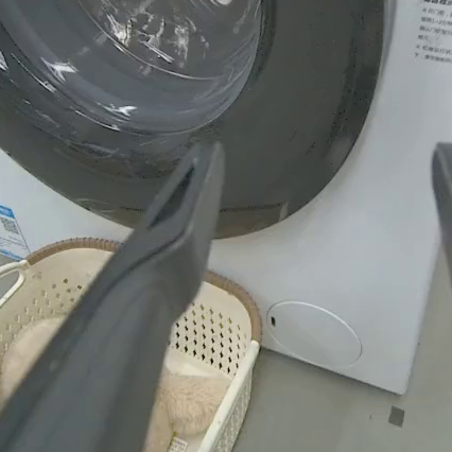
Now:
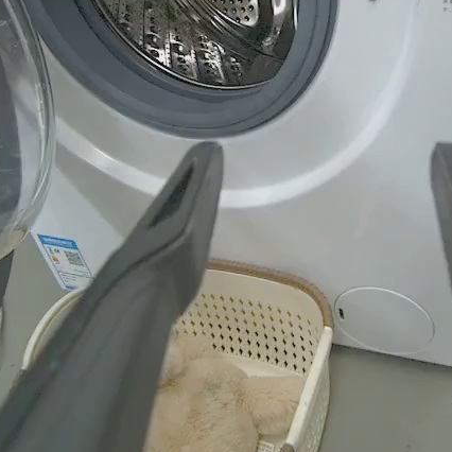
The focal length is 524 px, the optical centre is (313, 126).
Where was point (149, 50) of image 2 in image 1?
[108, 23]
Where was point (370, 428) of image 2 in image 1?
[286, 435]
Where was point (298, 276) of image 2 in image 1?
[235, 280]
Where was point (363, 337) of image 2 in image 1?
[293, 347]
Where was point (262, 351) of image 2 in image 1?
[189, 346]
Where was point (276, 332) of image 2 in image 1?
[205, 330]
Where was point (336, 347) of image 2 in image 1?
[265, 354]
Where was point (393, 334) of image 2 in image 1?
[321, 348]
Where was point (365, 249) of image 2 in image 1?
[304, 267]
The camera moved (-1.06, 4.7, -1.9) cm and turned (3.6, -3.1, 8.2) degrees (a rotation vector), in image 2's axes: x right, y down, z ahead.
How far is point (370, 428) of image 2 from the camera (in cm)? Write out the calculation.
In image 1: (286, 435)
Lens distortion: too large to triangulate
Depth by eye ≈ 58.4 cm
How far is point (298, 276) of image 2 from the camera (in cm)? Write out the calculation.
In image 1: (235, 280)
Lens distortion: small
Corrected for the turn = (235, 280) rotated by (-3.6, 3.1, -8.2) degrees = (288, 323)
Parallax in y = 323 − 276 = 47 px
Pixels from centre = 323 − 126 = 197 px
Depth = (focal length × move down − pixels from centre × move ahead) ÷ parallax = (524 × 4.7 − 197 × (-1.9)) ÷ 47 = (2462.8 − (-374.3)) ÷ 47 = 2837.1 ÷ 47 = 60.4 cm
